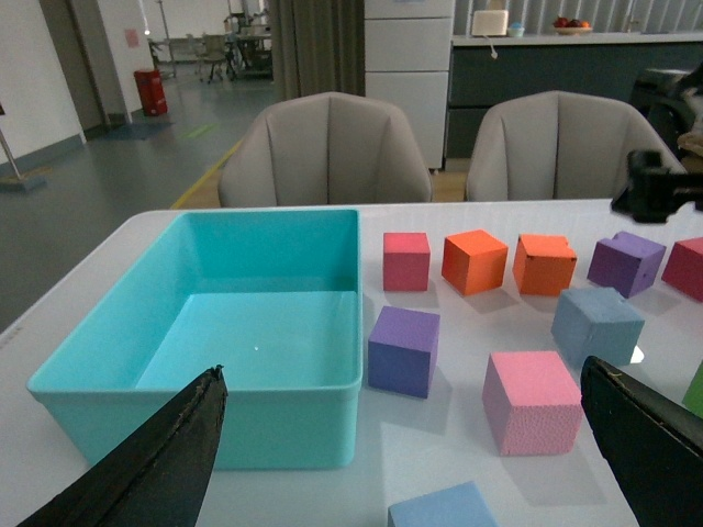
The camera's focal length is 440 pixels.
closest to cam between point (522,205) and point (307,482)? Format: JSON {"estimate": "point (307,482)"}
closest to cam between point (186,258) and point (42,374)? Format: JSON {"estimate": "point (42,374)"}
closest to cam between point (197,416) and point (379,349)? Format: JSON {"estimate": "point (197,416)"}
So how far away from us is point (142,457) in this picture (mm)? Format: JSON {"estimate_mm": 73}
